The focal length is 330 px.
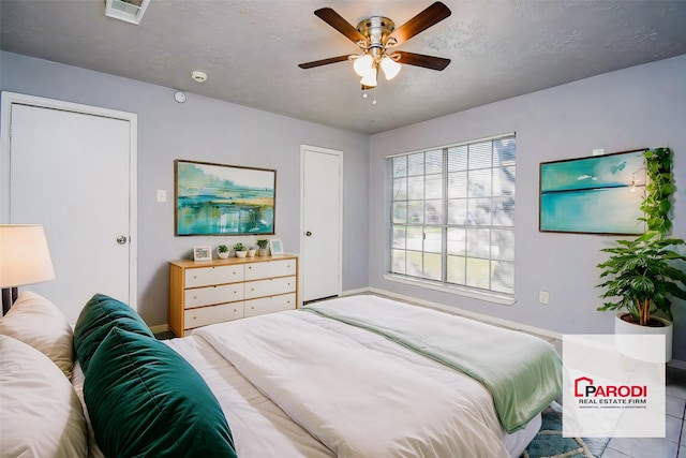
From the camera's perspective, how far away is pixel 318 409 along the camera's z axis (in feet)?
3.66

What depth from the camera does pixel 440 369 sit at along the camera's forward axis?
149cm

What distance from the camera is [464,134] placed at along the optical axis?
4160 mm

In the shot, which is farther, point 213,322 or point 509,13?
point 213,322

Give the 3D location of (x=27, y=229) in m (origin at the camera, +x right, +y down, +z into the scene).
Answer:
(-1.56, 0.00, 1.63)

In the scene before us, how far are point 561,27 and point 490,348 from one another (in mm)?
2240

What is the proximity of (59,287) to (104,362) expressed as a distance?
8.91 feet

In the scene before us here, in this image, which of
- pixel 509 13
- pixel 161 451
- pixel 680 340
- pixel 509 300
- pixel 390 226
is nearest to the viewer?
pixel 161 451

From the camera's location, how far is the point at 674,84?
2.72m

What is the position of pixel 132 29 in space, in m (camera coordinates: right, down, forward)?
(-1.53, -1.45, 2.40)

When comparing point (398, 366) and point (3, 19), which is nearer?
point (398, 366)

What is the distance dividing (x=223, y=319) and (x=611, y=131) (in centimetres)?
421

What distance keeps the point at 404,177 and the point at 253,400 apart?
13.9 ft

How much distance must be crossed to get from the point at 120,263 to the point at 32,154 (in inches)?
46.1

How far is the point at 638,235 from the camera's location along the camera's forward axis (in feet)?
9.50

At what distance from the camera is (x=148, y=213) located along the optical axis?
344 cm

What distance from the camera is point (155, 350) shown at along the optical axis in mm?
1072

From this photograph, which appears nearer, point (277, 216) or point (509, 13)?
point (509, 13)

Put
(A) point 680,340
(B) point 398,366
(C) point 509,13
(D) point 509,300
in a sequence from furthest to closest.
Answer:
(D) point 509,300, (A) point 680,340, (C) point 509,13, (B) point 398,366

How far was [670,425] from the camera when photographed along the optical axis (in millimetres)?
2020

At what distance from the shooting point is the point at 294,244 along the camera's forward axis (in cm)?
458

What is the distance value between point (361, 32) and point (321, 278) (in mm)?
3345

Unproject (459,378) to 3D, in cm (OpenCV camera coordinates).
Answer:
(50, 64, 141)
